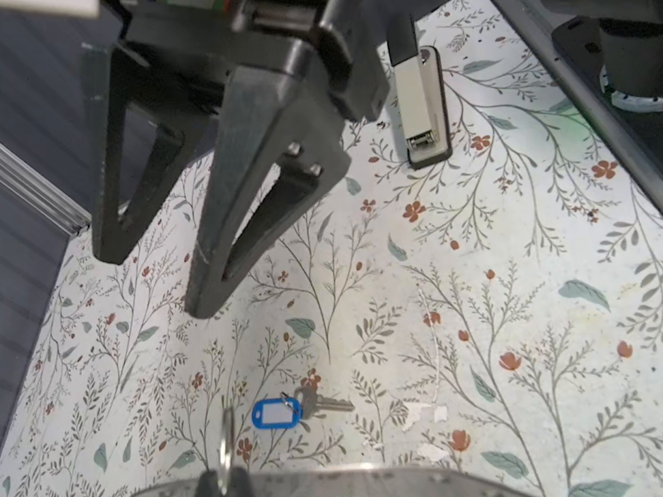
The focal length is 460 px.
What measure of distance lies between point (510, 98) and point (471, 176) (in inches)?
3.14

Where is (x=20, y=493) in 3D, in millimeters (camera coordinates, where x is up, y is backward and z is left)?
(-265, -465, 354)

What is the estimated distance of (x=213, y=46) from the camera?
13.3cm

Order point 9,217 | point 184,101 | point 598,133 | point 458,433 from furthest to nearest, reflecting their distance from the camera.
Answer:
point 9,217, point 598,133, point 458,433, point 184,101

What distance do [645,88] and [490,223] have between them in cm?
12.1

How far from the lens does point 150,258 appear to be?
1.930ft

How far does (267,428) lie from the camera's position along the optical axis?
37.7 centimetres

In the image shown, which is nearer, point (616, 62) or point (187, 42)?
point (187, 42)

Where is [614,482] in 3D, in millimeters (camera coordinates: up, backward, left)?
(-110, -278, -137)

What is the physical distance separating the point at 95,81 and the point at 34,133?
66.2 centimetres

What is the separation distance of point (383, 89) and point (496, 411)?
0.726 ft

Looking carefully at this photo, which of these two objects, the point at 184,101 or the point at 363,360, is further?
the point at 363,360

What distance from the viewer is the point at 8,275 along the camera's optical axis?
646 millimetres

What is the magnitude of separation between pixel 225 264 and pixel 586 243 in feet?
0.912

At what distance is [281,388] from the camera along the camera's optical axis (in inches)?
15.43

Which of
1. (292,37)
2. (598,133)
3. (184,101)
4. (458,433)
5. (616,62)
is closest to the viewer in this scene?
(292,37)

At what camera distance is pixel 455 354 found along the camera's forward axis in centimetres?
34.6

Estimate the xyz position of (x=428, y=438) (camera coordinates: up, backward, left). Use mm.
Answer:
(-115, -325, -58)

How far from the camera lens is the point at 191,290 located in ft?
0.497

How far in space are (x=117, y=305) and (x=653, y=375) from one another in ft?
1.713

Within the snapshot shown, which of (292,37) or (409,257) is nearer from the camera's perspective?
(292,37)

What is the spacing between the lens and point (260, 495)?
0.319 meters

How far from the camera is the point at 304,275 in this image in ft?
1.463
